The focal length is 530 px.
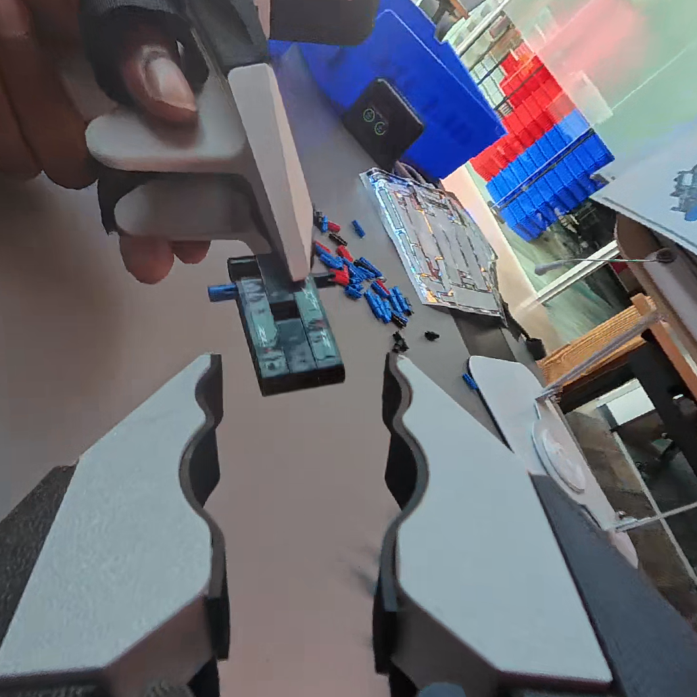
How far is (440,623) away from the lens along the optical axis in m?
0.065

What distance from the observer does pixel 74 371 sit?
19.2cm

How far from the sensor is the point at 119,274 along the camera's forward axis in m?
0.238

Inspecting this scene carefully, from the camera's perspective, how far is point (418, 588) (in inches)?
2.74

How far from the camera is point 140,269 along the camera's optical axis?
18.6 centimetres

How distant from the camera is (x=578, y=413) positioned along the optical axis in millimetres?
3385

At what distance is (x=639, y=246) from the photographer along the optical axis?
45.1cm

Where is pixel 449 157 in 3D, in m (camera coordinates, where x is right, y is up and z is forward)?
(0.132, 0.254, 0.779)

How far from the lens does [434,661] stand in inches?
2.63

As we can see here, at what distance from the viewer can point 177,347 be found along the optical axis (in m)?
0.238
